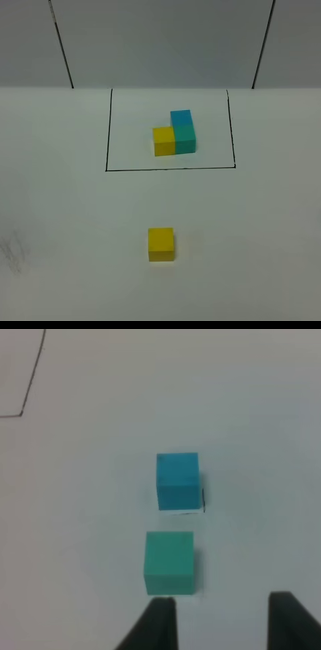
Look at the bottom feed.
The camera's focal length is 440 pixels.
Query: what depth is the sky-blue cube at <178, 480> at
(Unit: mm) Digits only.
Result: 410
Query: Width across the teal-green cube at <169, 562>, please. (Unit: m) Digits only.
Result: 0.040
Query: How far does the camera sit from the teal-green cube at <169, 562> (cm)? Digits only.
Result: 36.1
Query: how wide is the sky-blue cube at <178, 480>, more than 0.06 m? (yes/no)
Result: no
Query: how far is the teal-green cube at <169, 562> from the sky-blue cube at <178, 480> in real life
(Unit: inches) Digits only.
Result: 3.4
